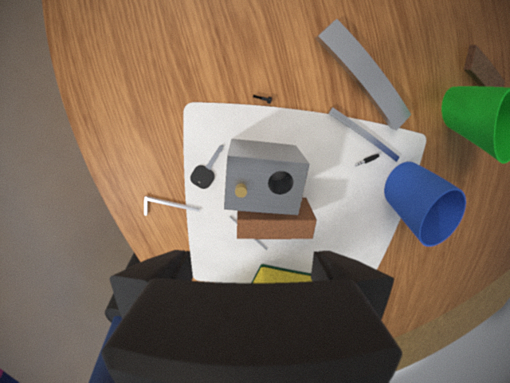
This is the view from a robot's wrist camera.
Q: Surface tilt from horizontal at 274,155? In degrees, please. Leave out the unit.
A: 90
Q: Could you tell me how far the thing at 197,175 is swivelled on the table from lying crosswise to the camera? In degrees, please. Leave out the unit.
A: 55
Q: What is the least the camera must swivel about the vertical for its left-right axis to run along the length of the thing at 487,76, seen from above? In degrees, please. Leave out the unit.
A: 17
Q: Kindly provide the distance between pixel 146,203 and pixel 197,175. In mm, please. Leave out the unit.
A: 81
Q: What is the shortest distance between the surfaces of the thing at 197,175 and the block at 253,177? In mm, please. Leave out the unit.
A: 7
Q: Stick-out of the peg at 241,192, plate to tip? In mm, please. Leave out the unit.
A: 7
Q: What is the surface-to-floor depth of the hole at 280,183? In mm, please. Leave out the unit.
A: 32
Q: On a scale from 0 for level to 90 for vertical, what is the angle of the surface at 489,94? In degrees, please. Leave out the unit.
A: 82
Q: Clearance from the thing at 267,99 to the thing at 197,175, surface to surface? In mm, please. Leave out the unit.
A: 61
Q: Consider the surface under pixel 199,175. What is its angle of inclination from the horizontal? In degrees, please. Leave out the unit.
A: 0
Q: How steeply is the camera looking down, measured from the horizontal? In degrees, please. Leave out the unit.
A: 63
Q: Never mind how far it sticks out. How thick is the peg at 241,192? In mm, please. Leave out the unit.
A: 10
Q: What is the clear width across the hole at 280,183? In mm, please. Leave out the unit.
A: 23
